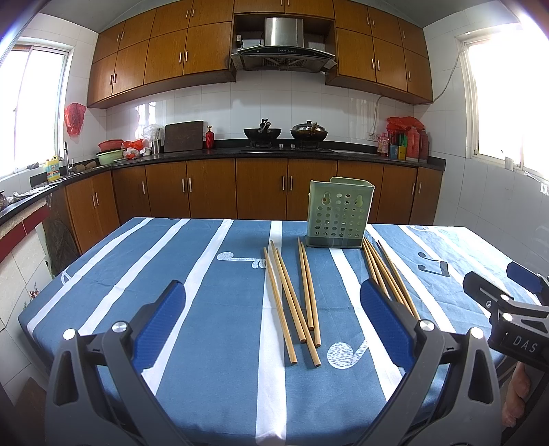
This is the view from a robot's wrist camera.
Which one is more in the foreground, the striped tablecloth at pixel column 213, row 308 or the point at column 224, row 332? The point at column 224, row 332
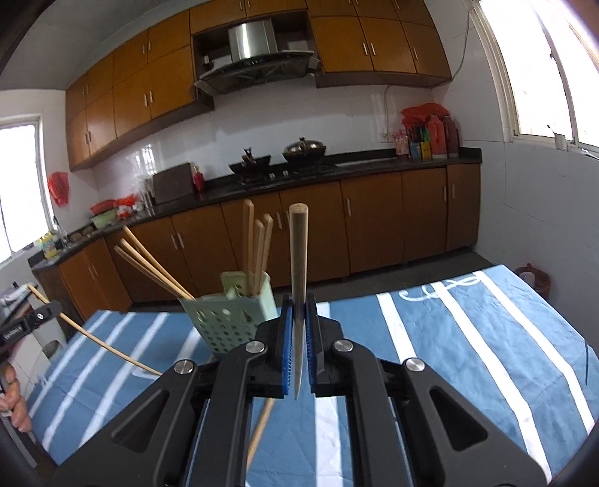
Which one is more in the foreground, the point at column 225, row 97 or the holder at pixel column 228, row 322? The holder at pixel column 228, row 322
